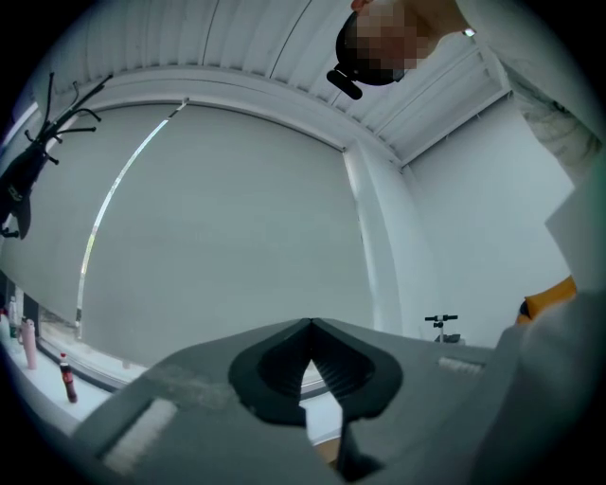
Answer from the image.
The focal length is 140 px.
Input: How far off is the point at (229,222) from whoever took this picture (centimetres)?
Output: 67.9 cm
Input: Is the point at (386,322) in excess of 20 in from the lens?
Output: yes
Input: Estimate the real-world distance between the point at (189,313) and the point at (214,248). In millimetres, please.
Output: 312 mm
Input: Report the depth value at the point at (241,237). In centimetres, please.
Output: 68.7 cm
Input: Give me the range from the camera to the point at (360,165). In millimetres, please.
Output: 1239 mm
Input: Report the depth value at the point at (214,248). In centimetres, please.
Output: 61.0 cm
